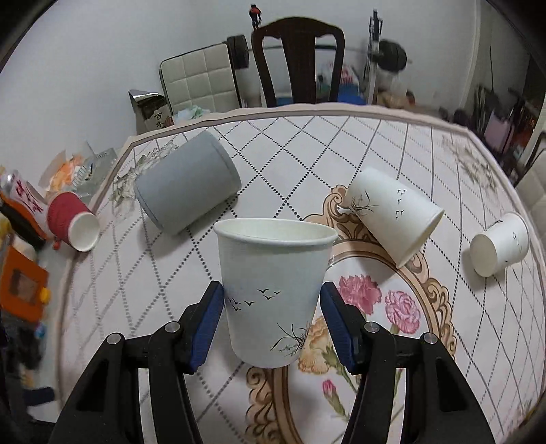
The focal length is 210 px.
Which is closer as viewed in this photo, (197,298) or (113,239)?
(197,298)

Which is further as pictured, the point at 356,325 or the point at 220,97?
the point at 220,97

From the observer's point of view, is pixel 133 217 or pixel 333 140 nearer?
pixel 133 217

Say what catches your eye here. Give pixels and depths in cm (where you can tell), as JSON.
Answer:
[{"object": "grey cup", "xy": [187, 184], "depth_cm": 19.0}, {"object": "table", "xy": [443, 307], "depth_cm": 15.4}, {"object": "padded seat", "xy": [198, 79], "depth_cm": 84.3}, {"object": "dark wooden chair", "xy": [297, 57], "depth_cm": 69.2}, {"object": "red ribbed cup", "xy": [73, 222]}]

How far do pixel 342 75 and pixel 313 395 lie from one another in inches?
75.26

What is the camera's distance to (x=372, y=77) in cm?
135.9

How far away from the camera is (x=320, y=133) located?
31.3 centimetres

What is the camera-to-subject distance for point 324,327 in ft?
0.551

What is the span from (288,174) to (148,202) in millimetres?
173

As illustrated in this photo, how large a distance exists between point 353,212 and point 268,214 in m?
0.097

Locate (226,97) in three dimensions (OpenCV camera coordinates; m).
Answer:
(-0.236, -0.713, 0.935)

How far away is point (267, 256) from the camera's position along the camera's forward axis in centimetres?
8.9

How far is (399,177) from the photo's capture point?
0.817 feet

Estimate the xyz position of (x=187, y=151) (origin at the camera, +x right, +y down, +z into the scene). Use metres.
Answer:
(-0.086, -0.082, 0.192)

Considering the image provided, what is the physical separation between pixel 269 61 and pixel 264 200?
1946mm

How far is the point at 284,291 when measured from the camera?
91mm

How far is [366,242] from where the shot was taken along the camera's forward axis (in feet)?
0.676

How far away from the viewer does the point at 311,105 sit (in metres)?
0.367
